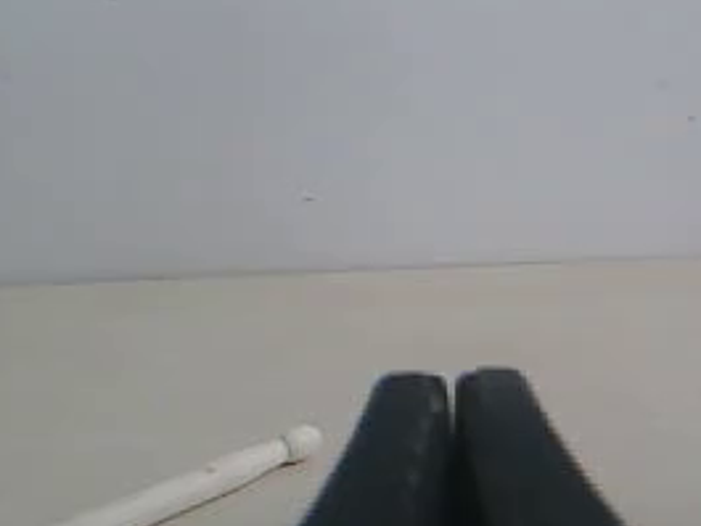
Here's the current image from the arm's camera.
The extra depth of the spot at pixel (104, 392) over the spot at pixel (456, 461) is 54 centimetres.
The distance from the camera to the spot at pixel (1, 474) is 58 centimetres.
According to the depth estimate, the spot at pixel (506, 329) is 65 centimetres from the camera.
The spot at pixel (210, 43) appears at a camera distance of 67 centimetres.
